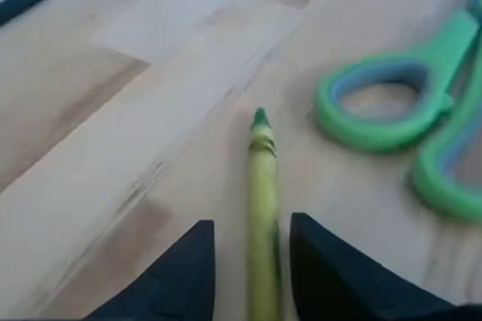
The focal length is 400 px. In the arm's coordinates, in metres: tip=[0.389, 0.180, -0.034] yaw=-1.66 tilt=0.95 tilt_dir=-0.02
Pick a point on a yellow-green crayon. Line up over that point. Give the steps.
Yellow-green crayon: pixel (262, 221)
Going straight down, the gripper lands at: (252, 233)
Offset right in the picture ≈ 0.003 m
Offset up in the picture ≈ 0.003 m
Picture right, in the arm's axes = (cos(yaw), sin(yaw)) = (cos(-1.66), sin(-1.66)) = (-0.089, -0.996)
Picture up, in the arm's axes = (-sin(yaw), cos(yaw)) = (0.996, -0.089)
Move = offset right × picture right + offset up × picture up = 0.003 × (-0.089, -0.996) + 0.003 × (0.996, -0.089) = (0.003, -0.003) m
New position = tip + move = (0.389, 0.180) + (0.003, -0.003) = (0.392, 0.177) m
Distance to move = √(0.003² + (-0.003)²) = 0.004 m
Lined up to begin with (within 0.02 m)? 0.004 < 0.02, so yes
